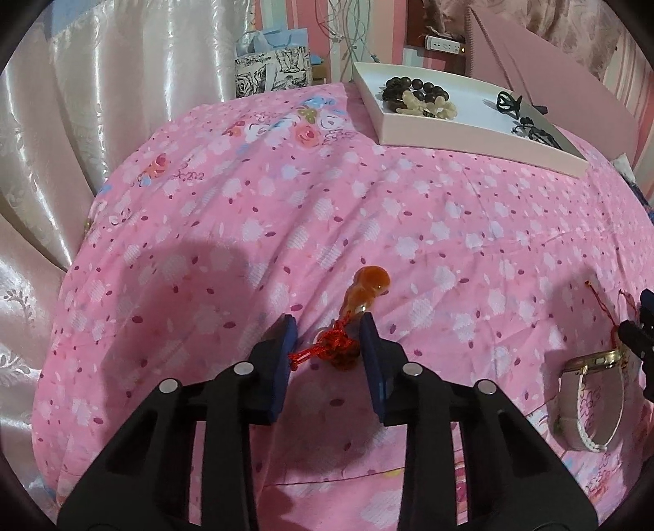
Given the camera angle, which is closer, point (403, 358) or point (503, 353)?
point (403, 358)

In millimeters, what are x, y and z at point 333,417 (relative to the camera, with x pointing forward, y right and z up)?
(99, 3, -71)

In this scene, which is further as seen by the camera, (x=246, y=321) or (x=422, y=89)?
(x=422, y=89)

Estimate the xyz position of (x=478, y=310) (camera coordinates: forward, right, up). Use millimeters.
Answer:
(126, 88, -29)

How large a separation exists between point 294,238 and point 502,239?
5.88 inches

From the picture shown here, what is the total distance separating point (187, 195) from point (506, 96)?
19.98 inches

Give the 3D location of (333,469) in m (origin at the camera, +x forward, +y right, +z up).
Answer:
(0.084, 0.003, -0.094)

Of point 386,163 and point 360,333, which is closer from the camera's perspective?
point 360,333

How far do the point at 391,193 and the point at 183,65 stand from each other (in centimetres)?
42.1

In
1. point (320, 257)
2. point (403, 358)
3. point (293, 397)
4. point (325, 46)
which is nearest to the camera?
point (403, 358)

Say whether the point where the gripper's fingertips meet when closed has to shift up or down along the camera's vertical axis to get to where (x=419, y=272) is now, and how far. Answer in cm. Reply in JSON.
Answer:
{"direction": "up", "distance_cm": 2.7}

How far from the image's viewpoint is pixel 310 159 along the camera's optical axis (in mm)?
201

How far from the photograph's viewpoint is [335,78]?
2.689 feet

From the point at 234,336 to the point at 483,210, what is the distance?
7.76 inches

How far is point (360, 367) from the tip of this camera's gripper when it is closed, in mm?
29

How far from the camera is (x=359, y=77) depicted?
0.891 ft

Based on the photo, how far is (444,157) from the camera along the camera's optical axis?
0.212 m

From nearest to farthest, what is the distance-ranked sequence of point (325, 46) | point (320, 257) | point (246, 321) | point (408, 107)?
point (246, 321)
point (320, 257)
point (408, 107)
point (325, 46)

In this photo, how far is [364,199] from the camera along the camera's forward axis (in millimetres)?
173

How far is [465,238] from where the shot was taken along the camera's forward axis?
0.511 feet

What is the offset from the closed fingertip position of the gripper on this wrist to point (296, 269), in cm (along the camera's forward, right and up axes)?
(1.0, -1.6, 2.9)

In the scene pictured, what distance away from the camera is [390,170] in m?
0.195

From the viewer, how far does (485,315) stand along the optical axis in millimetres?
123

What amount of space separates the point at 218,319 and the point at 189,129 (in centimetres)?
26.8

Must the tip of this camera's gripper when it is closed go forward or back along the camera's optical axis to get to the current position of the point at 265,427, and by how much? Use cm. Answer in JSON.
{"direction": "back", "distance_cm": 3.6}

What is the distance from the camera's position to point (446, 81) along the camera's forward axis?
0.330 metres

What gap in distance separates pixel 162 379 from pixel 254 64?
2.029 ft
